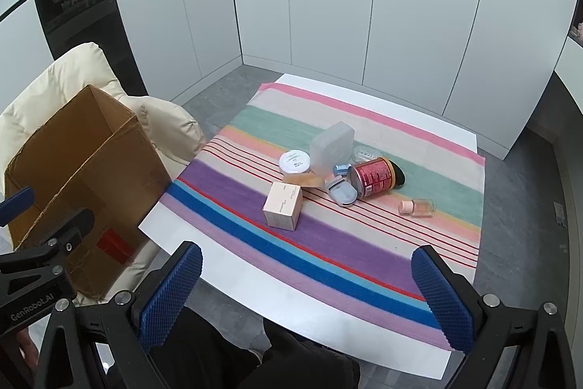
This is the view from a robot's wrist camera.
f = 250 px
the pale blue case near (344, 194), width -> 2.2 inches
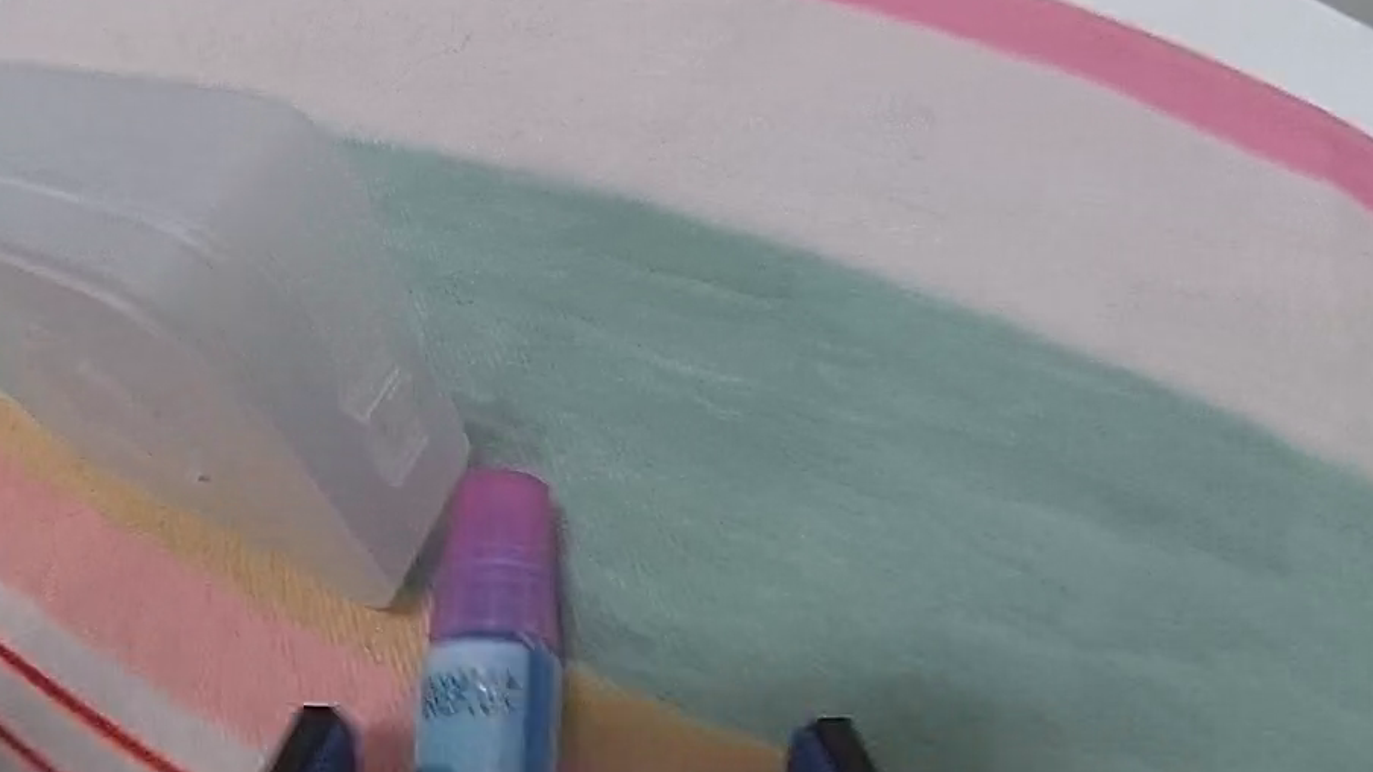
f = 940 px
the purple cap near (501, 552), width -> 0.6 inches
